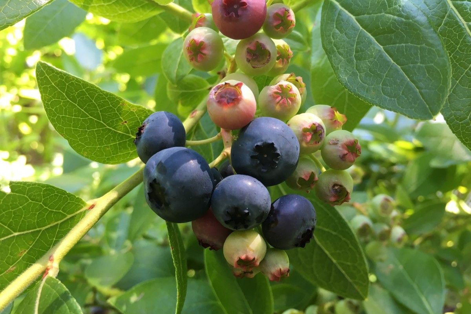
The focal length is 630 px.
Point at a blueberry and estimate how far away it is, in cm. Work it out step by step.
Location: (178, 184)
Edges: (167, 148), (188, 221)
Size in the image = sqrt((188 - 167)**2 + (221 - 148)**2) = 76 px
Physical size ~ 1.5 cm
Distance from the camera = focal length * physical size / size in the image = 630 * 1.5 / 76 = 12.4 cm
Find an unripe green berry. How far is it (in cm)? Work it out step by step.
Location: (203, 49)
Edges: (197, 27), (209, 70)
Size in the image = sqrt((209 - 197)**2 + (70 - 27)**2) = 45 px
Physical size ~ 1.0 cm
Distance from the camera = focal length * physical size / size in the image = 630 * 1.0 / 45 = 14.0 cm
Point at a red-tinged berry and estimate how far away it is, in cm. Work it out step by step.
Location: (231, 105)
Edges: (217, 84), (245, 125)
Size in the image = sqrt((245 - 217)**2 + (125 - 84)**2) = 50 px
Physical size ~ 1.0 cm
Distance from the camera = focal length * physical size / size in the image = 630 * 1.0 / 50 = 12.6 cm
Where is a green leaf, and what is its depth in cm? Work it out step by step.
Location: (331, 84)
Edges: (313, 27), (354, 127)
Size in the image = sqrt((354 - 313)**2 + (127 - 27)**2) = 108 px
Physical size ~ 3.0 cm
Distance from the camera = focal length * physical size / size in the image = 630 * 3.0 / 108 = 17.5 cm
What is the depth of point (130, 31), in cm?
22.9
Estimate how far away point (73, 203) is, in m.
0.140
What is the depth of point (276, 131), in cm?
12.8
